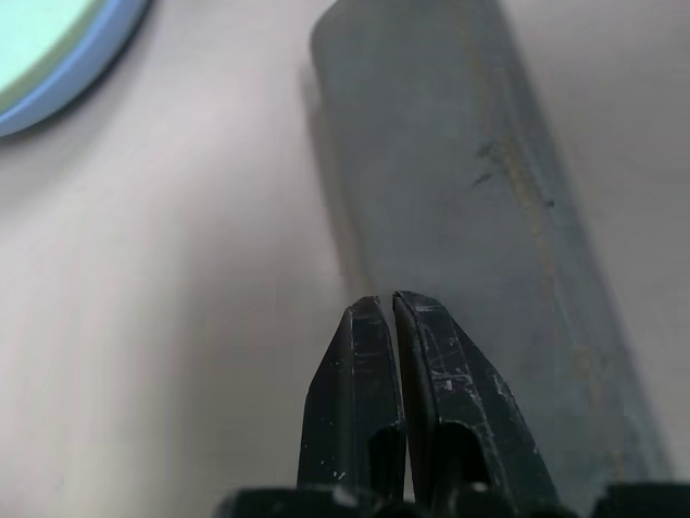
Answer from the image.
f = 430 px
[request] Pixel column 413, row 237 vs pixel column 183, row 205, which is nearer the lens?
A: pixel column 183, row 205
B: pixel column 413, row 237
[reply] B: pixel column 413, row 237
[request] Pixel column 436, row 71: more than 46 mm from the lens or not?
A: Yes
B: No
[reply] A: Yes
[request] What is the true 3D distance from pixel column 183, row 205 to pixel column 443, row 196?
A: 14 mm
B: 103 mm
C: 53 mm
D: 27 mm
[reply] B: 103 mm
[request] does the camera sit more than 67 mm from pixel column 88, row 345
A: No
B: Yes
[reply] B: Yes
